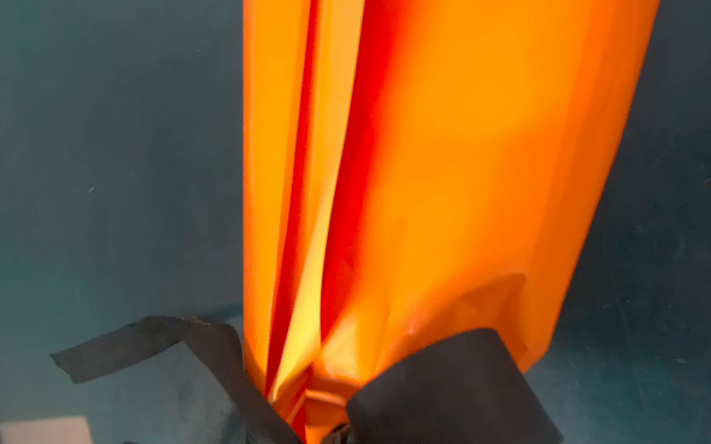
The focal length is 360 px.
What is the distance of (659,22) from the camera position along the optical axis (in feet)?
0.456

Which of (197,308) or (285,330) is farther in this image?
(197,308)

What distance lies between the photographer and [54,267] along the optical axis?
11.52 inches

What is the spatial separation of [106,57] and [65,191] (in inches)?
4.03

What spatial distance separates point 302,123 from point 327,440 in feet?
0.270

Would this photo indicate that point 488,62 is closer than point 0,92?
Yes

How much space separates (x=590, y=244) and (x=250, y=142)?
132mm

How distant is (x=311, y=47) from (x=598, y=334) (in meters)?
0.140

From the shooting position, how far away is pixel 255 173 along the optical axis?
0.118 meters

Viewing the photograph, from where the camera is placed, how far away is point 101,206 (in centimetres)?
27.4

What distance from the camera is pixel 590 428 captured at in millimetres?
130

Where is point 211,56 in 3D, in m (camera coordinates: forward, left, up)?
(0.242, 0.091, 0.098)

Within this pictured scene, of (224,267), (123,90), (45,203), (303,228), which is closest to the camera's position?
(303,228)

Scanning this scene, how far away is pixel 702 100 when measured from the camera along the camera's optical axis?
130mm

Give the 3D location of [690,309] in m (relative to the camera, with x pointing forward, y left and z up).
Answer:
(0.123, -0.121, -0.030)

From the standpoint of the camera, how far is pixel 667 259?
12.8cm

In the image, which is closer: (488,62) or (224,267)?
(488,62)

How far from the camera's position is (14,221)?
12.77 inches

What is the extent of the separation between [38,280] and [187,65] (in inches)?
8.29

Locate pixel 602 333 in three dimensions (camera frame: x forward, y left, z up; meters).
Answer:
(0.133, -0.096, -0.041)

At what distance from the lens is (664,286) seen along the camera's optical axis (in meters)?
0.127

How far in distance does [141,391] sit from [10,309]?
173mm

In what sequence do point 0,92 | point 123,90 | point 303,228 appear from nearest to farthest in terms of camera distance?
point 303,228 → point 123,90 → point 0,92
